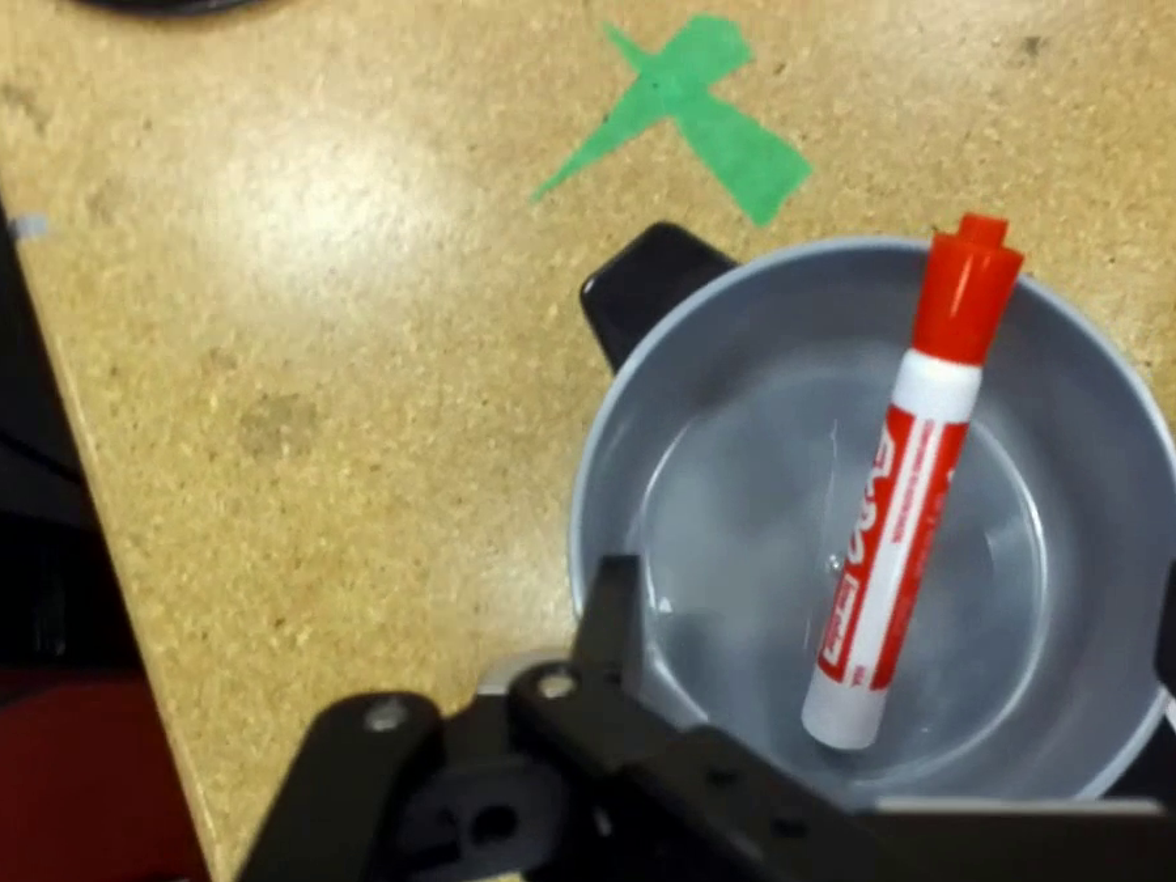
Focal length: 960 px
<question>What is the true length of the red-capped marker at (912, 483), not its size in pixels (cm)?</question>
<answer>11.9 cm.</answer>
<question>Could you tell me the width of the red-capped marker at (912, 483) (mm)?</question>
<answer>16 mm.</answer>
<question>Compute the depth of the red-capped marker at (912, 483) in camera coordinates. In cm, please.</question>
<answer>19.5 cm.</answer>
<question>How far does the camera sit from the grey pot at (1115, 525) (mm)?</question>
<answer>222 mm.</answer>
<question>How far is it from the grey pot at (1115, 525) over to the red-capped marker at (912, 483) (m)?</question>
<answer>0.060 m.</answer>
